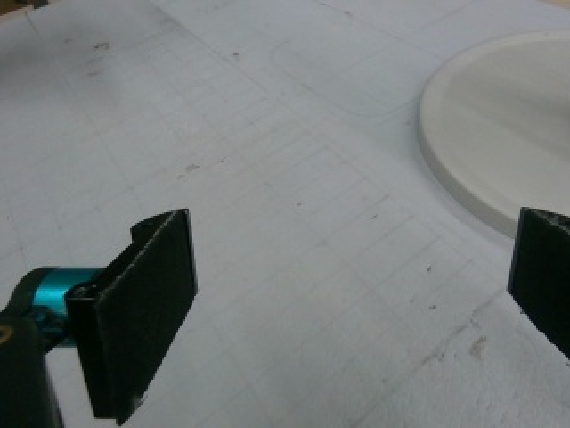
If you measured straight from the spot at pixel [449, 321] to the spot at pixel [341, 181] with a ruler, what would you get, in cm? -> Just about 10.3 centimeters.
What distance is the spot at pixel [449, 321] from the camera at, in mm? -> The camera is 167 millimeters from the spot at pixel [449, 321].
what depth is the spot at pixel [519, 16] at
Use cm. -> I'd say 32.1 centimeters.
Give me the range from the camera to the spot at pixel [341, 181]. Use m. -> Looks like 0.233 meters.
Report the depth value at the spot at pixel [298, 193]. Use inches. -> It's roughly 9.2 inches from the lens.
